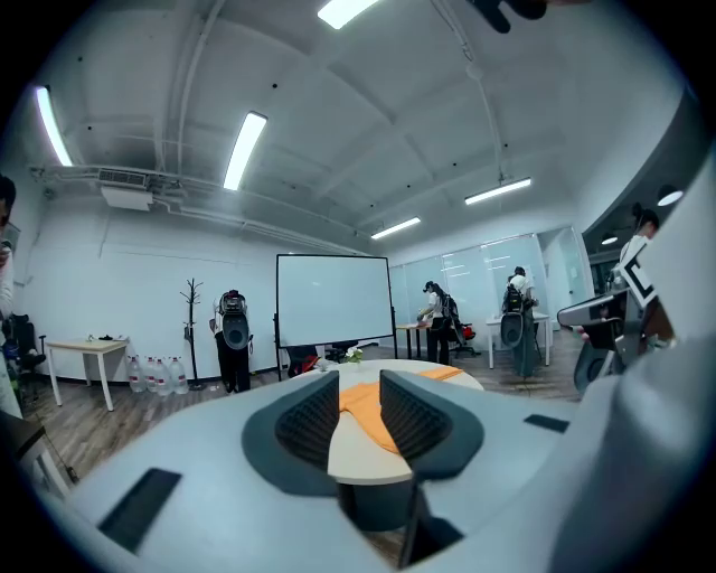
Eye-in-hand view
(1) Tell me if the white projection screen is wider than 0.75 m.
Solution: Yes
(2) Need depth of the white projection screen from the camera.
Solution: 1.66 m
